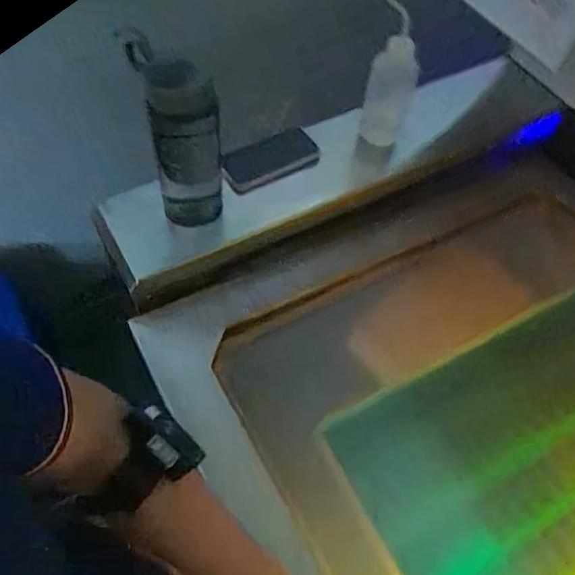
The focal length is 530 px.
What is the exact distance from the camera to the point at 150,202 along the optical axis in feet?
2.60

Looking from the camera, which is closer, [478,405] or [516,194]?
[478,405]

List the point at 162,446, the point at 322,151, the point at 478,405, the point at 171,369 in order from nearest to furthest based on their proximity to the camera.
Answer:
the point at 162,446, the point at 171,369, the point at 478,405, the point at 322,151

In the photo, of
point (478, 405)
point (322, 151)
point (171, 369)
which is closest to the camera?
point (171, 369)

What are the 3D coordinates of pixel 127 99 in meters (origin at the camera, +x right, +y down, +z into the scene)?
(-0.202, -0.238, 0.676)

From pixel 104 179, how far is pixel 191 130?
0.18 meters

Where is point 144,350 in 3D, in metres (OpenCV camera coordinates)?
(-0.195, 0.086, 0.726)

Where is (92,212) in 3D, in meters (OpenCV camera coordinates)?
(-0.294, -0.114, 0.807)

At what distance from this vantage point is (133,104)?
0.68 metres

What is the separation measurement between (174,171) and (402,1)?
390 millimetres

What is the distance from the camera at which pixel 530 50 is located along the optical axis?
81.2 cm

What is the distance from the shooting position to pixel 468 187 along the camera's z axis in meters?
0.95

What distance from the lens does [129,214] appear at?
79.9 cm

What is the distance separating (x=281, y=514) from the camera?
659 millimetres

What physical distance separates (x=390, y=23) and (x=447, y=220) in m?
0.35

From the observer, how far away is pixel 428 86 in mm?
1010

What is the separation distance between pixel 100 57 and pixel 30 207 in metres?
0.30

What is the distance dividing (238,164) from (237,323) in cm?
25.5

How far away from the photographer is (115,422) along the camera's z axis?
467mm

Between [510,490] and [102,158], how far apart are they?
0.75 metres

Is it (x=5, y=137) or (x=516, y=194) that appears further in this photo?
(x=516, y=194)

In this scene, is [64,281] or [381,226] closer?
[64,281]

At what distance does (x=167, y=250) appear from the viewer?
2.615ft
